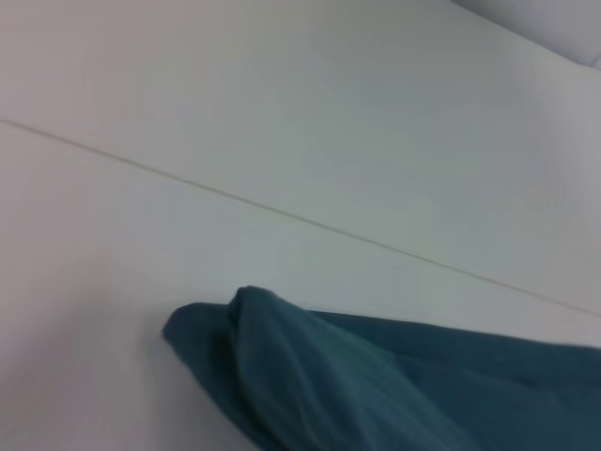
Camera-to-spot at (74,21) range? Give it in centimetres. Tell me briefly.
43 cm, roughly.
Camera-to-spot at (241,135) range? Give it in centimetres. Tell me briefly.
42 cm, roughly.
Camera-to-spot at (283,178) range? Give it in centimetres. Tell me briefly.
41 cm, roughly.
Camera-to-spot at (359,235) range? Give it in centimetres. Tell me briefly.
40 cm, roughly.
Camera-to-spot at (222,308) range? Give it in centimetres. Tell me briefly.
31 cm, roughly.
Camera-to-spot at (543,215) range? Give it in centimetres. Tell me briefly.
54 cm, roughly.
